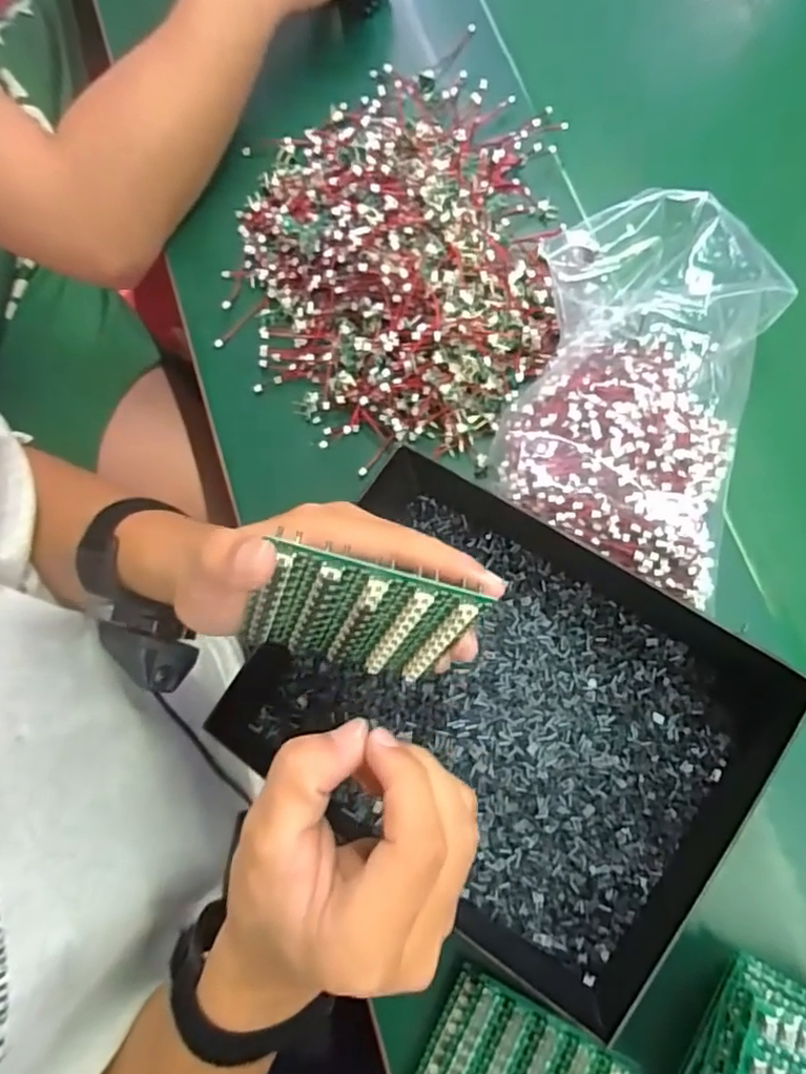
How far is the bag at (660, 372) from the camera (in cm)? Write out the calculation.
Edge pixels: (703, 191), (602, 556)
Physical span ≈ 21.5 cm
Apparent span = √((703 - 602)² + (556 - 191)²) = 379 px
Focal length ≈ 650 px
Distance from the camera = focal length × physical span / apparent span = 650 × 21.5 / 379 = 36.9 cm
